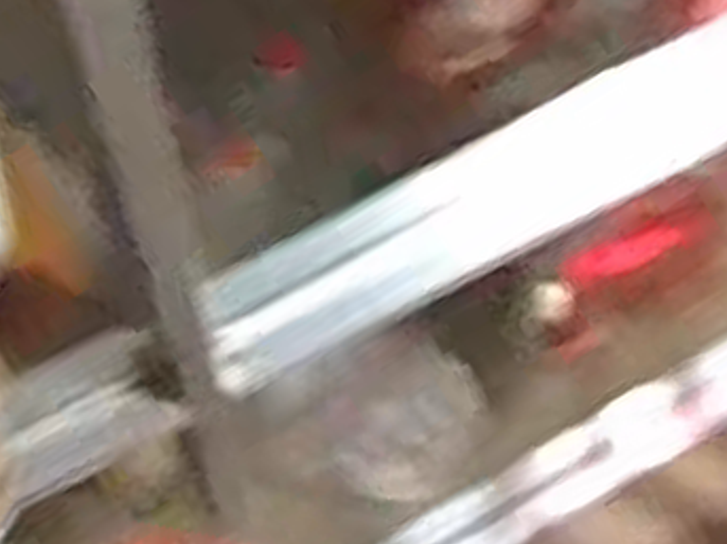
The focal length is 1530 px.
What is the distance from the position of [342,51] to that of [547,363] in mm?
357

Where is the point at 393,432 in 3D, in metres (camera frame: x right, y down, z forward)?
(0.029, 0.152, 1.453)

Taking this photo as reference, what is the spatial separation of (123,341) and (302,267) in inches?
4.20

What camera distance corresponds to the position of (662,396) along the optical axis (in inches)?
60.33

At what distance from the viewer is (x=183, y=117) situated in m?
1.486

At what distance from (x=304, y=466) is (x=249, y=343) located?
601mm

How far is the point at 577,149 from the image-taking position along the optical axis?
3.034 feet

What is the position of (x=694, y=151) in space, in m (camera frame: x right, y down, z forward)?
(0.205, -0.075, 0.941)

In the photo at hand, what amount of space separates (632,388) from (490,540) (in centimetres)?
21.6

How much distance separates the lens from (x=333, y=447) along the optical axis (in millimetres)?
1442

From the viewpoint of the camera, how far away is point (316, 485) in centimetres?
145.0

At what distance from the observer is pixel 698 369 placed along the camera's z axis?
1.541m

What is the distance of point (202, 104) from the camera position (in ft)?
4.888

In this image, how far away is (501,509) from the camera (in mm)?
1499

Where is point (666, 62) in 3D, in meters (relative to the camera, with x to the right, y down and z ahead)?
(0.188, -0.130, 0.940)

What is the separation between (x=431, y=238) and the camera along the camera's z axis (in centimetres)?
88.5
